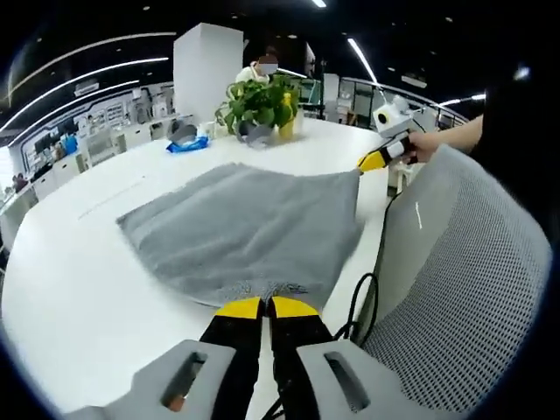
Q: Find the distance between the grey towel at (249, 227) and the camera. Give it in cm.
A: 26.6 cm
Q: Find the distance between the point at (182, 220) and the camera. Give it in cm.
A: 26.5 cm
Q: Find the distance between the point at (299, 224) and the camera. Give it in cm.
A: 27.1 cm
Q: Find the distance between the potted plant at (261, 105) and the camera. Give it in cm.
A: 65.0 cm
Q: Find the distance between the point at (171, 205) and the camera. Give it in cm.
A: 31.1 cm
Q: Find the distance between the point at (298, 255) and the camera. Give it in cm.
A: 22.6 cm
